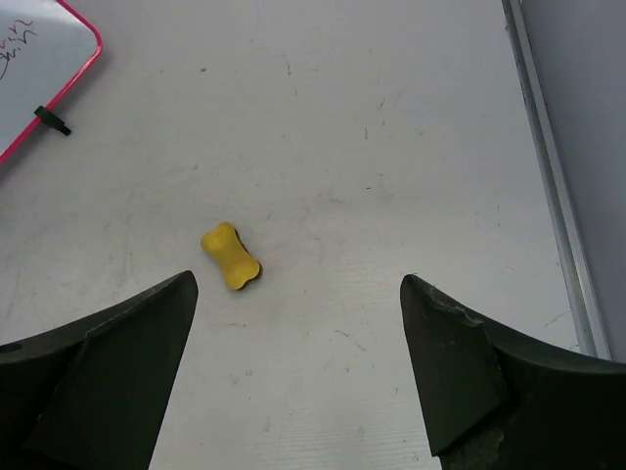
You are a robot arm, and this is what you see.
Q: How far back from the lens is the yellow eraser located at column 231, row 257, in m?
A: 0.40 metres
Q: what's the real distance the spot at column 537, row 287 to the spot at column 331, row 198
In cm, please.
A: 23 centimetres
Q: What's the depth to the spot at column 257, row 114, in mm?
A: 466 millimetres
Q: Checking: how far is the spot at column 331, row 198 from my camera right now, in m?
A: 0.43 metres
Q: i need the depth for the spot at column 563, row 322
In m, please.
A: 0.38 metres
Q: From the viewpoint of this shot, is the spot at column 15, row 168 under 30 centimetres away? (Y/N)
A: N
